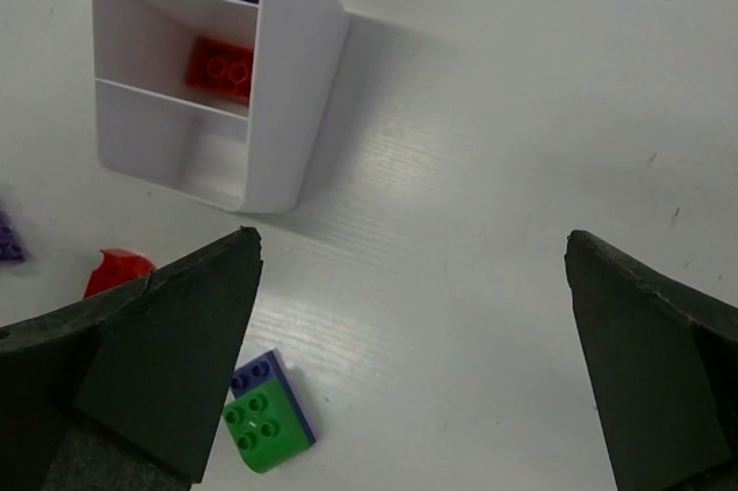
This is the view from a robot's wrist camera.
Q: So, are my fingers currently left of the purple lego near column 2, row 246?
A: No
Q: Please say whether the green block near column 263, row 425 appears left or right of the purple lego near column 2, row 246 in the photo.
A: Right
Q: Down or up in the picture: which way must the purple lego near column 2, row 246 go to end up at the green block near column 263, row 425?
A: Down
